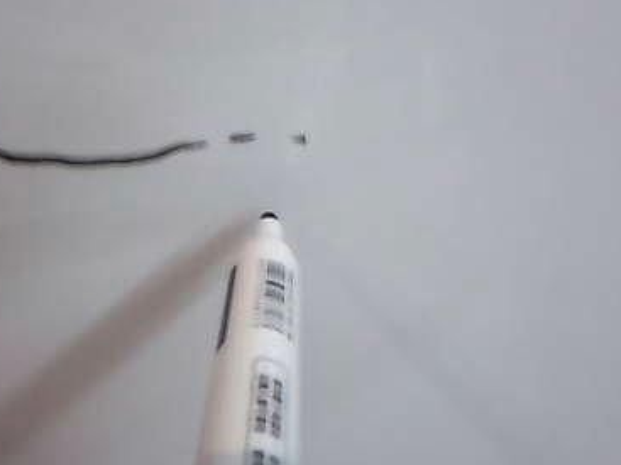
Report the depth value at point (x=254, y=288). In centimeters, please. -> The camera is 14.2cm from point (x=254, y=288).
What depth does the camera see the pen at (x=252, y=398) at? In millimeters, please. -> The pen at (x=252, y=398) sits about 113mm away.
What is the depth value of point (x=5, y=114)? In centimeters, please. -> It's roughly 25.5cm from the lens.
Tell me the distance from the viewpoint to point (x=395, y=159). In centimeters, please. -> 27.0cm from the camera.
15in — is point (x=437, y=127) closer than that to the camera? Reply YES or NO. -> YES
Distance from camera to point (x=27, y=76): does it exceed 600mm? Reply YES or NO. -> NO
